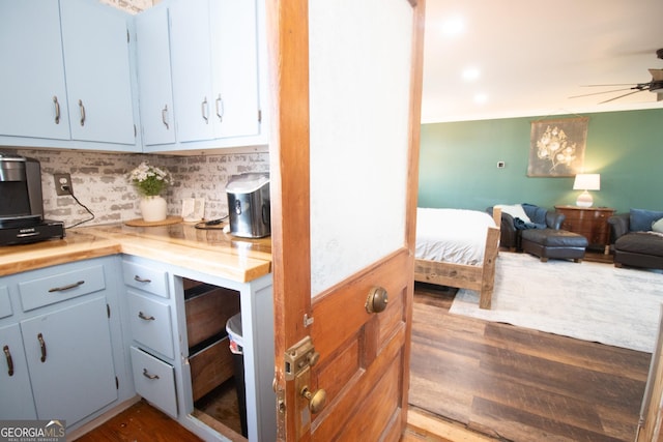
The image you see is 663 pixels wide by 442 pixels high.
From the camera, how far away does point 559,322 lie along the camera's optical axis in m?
2.67

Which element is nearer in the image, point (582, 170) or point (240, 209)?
point (240, 209)

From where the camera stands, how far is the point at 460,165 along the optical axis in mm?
6219

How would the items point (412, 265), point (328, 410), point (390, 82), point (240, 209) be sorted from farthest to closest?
1. point (240, 209)
2. point (412, 265)
3. point (390, 82)
4. point (328, 410)

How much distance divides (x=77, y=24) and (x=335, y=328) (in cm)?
217

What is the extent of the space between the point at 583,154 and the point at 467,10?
4620 mm

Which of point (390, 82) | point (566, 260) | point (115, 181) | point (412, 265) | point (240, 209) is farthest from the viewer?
point (566, 260)

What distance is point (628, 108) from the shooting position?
491 cm

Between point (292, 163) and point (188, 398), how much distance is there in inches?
57.1

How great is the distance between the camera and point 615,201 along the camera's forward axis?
512 cm

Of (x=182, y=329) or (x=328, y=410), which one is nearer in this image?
(x=328, y=410)

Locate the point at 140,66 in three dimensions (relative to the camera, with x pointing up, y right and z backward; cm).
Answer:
(100, -124, -186)

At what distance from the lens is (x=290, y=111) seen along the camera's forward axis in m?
0.53

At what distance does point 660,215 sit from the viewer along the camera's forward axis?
446 cm

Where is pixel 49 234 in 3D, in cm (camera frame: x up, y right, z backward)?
(-7, -149, -152)

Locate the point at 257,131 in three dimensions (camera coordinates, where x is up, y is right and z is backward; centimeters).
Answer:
(46, -38, -147)

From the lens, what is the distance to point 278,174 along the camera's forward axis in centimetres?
53

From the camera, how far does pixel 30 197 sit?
155cm

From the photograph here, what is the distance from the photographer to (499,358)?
2148 millimetres

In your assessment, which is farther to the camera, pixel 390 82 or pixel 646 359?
pixel 646 359

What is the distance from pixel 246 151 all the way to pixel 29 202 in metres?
1.18

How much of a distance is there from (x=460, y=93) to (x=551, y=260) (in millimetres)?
3033

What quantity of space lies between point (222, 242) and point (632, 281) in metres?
4.99
